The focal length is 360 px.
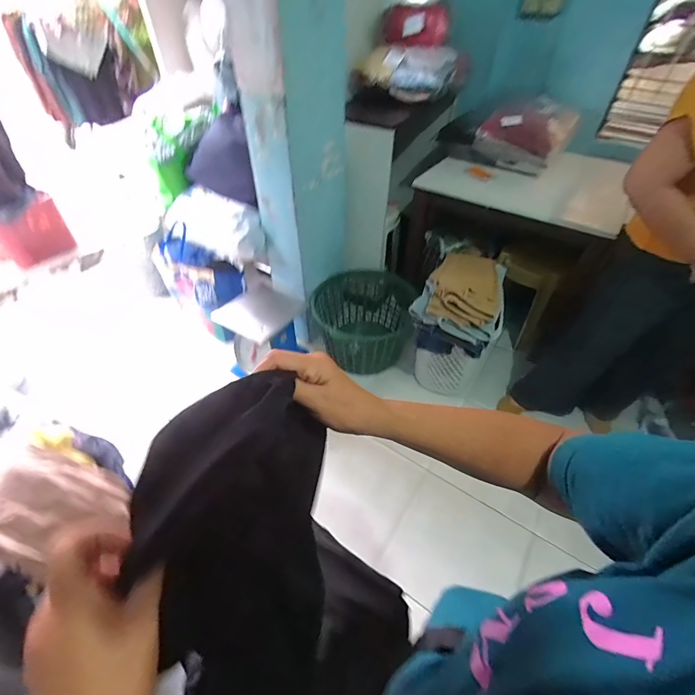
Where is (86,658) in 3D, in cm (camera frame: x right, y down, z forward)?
(-14.0, 16.7, 19.4)

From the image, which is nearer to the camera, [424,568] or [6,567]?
[6,567]

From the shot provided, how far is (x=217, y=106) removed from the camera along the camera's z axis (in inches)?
63.81

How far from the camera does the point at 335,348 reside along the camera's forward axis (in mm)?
1635

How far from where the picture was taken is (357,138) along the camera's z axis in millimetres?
1325

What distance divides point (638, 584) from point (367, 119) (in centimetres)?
203.4

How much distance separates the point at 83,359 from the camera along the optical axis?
1912mm

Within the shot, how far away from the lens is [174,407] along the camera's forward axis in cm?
185.0

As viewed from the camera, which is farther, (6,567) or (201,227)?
(201,227)

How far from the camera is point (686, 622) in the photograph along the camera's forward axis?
18.6cm

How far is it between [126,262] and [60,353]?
59.8 centimetres

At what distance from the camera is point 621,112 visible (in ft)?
5.144

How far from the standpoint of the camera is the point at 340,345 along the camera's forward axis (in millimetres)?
1624

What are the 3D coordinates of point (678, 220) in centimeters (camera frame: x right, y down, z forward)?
(75.0, -28.7, 81.8)

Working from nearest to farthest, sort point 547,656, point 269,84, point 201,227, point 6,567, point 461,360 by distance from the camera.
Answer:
point 547,656 < point 6,567 < point 269,84 < point 461,360 < point 201,227

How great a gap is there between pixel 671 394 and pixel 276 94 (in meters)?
1.748

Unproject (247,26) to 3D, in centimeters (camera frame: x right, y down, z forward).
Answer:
(-26.6, -85.4, 96.2)

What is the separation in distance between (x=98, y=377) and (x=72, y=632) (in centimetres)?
205.4

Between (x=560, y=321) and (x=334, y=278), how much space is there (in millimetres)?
995

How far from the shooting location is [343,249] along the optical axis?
1.625m

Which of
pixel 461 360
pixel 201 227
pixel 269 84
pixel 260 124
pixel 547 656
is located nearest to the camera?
pixel 547 656

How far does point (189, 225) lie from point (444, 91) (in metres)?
1.221

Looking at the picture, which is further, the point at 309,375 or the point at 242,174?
the point at 242,174
